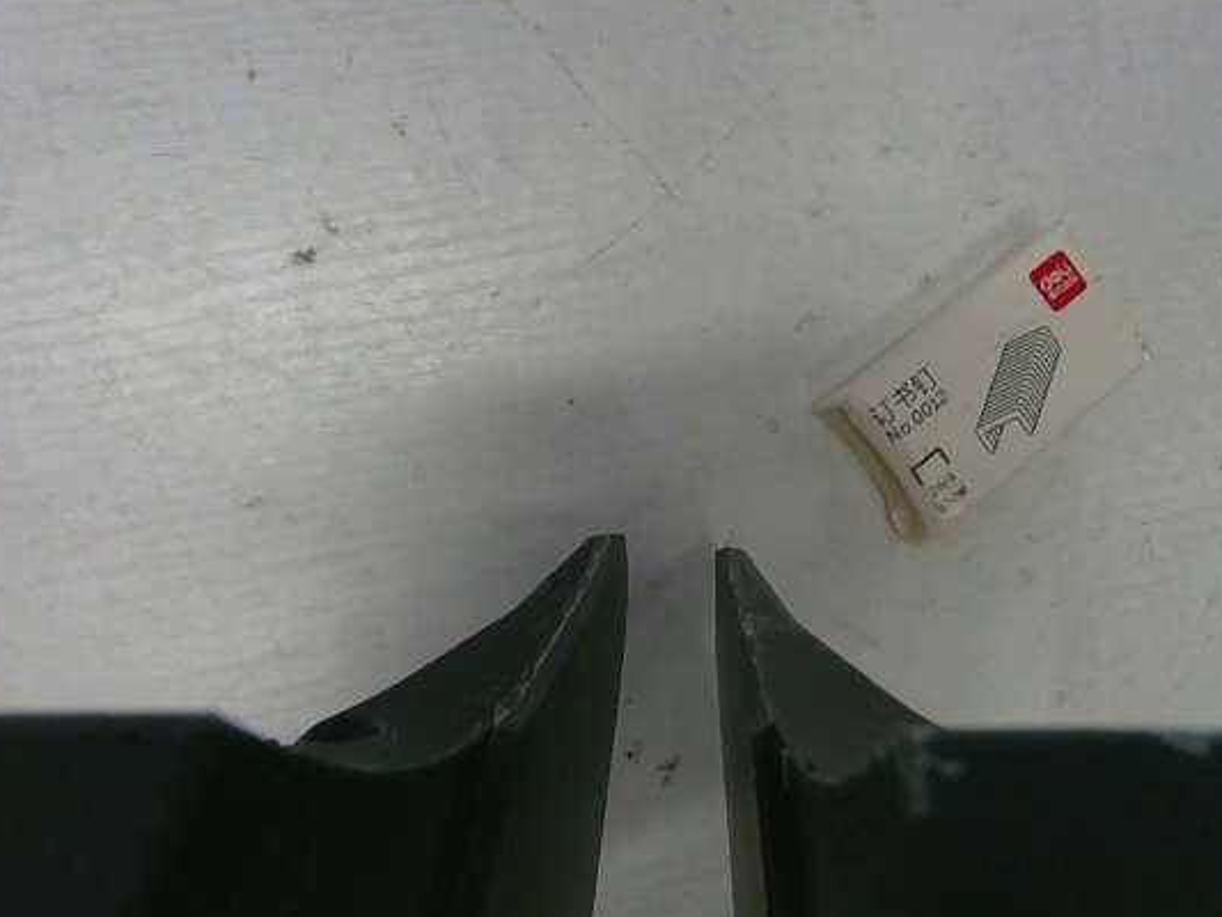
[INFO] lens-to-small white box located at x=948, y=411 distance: 15 centimeters
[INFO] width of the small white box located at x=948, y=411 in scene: 3 centimeters
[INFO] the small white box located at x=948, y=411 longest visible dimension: 5 centimeters
